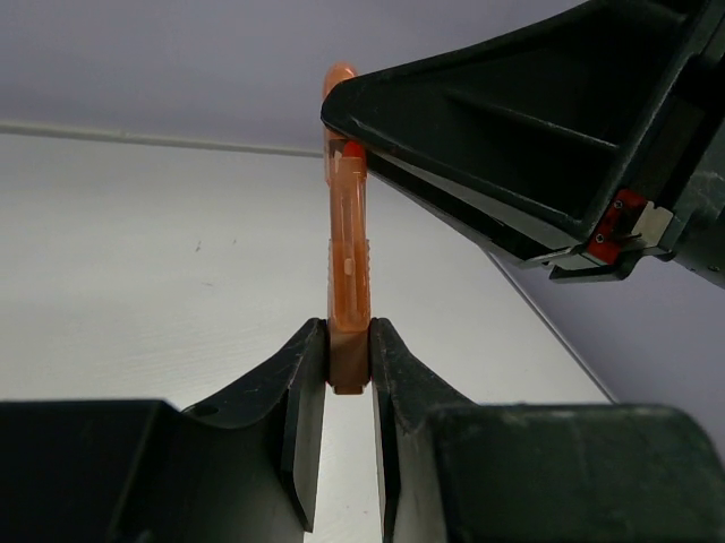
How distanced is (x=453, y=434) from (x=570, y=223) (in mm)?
86

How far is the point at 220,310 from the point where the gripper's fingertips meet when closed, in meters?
0.315

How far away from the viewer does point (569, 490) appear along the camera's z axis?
0.030m

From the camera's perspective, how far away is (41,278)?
37.8 centimetres

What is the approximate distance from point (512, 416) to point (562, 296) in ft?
2.407

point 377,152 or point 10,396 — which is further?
point 10,396

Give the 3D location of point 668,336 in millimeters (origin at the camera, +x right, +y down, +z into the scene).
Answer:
(406, 79, 588)

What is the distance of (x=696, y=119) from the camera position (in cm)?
10.9

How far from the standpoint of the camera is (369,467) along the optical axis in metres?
0.052

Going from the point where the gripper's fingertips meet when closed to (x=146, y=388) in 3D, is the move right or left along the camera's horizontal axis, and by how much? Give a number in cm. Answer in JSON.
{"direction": "left", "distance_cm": 16.9}

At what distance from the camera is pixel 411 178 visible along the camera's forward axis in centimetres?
15.1

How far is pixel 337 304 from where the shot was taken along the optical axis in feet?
0.421

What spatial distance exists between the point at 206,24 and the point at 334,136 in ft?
1.714

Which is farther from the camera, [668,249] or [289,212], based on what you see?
[289,212]

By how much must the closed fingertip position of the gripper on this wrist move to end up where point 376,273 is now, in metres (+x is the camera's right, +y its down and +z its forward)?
(0.020, -0.022, 0.427)

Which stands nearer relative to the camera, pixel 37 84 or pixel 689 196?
pixel 689 196

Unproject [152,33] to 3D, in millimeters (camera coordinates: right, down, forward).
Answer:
(-253, -290, 519)

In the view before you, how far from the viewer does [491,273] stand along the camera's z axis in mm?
696

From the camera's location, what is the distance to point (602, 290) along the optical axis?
0.652m

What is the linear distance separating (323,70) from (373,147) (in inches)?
23.72

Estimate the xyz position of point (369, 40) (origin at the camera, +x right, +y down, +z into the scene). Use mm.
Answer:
(6, -356, 658)

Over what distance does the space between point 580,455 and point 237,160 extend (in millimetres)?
651

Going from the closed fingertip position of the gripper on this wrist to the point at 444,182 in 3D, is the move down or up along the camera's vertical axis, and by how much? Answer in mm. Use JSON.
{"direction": "up", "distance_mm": 42}

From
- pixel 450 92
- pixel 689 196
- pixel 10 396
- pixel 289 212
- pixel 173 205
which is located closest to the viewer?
pixel 689 196

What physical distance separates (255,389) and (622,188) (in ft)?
0.323

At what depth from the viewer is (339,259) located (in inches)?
5.05

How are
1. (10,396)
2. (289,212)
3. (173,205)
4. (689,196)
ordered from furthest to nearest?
(289,212)
(173,205)
(10,396)
(689,196)
